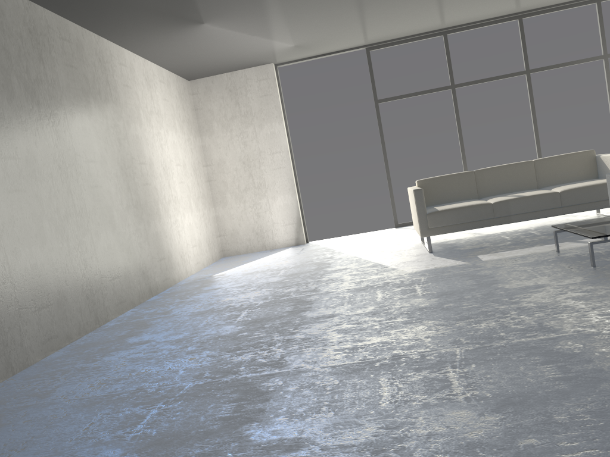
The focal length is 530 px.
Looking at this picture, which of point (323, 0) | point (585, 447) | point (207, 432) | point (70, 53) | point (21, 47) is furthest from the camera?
point (323, 0)

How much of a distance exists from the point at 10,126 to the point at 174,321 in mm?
1703

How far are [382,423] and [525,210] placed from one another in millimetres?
3441

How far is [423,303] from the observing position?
3083 mm

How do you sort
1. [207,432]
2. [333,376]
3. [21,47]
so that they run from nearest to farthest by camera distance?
[207,432] → [333,376] → [21,47]

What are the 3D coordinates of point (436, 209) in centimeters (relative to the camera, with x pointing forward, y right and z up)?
(477, 119, 17)

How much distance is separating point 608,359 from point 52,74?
13.3 feet

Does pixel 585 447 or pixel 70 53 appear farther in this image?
pixel 70 53

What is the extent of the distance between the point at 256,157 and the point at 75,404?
5202 mm

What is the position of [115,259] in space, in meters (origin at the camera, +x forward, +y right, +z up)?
(4.51, -1.62, -0.26)

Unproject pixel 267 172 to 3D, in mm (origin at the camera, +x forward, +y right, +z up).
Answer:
(7289, -522, 769)

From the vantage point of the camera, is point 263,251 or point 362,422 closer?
point 362,422

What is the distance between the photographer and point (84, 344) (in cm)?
361

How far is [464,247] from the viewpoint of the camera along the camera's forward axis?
4735 millimetres

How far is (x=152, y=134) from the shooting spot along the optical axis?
5.73 m

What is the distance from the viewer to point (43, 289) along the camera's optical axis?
11.5 feet

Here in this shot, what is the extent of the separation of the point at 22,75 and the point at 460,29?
5388 millimetres

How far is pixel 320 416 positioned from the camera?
72.4 inches

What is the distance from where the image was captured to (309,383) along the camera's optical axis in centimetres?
216

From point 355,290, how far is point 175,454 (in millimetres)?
2205

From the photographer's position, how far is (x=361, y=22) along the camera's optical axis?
5.97 meters

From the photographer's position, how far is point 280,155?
724cm

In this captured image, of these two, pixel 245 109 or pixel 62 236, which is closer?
pixel 62 236
